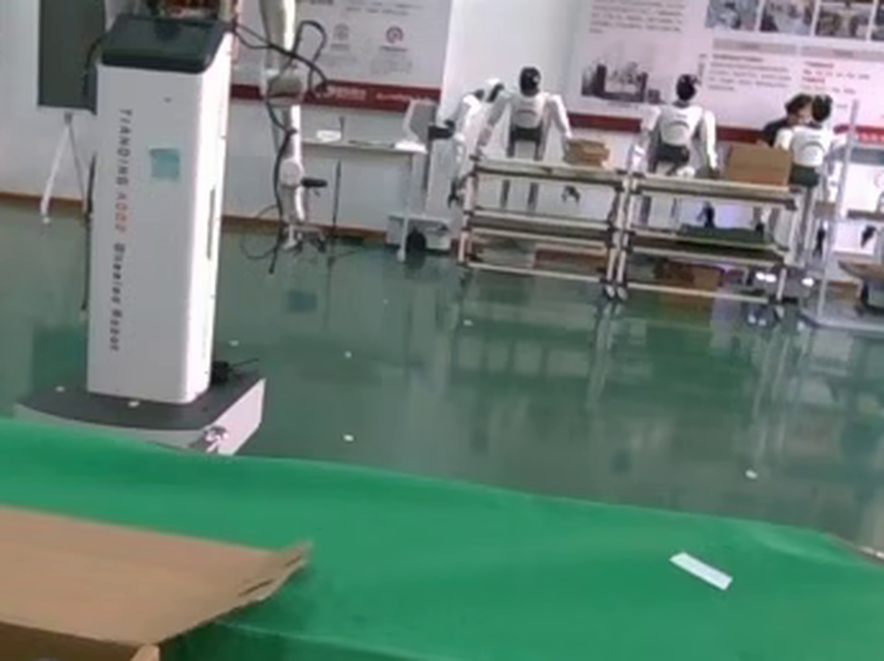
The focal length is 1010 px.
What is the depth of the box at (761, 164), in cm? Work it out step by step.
Real size ≈ 33.8 cm
Opposite edges: (727, 160), (790, 169)
Size in the image = sqrt((790 - 727)^2 + (169 - 160)^2) = 64 px
Depth = focal length * real size / size in the image = 1010 * 33.8 / 64 = 533.4 cm
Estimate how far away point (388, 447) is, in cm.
327.8
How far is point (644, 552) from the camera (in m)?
0.682
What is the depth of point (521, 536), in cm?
69.8
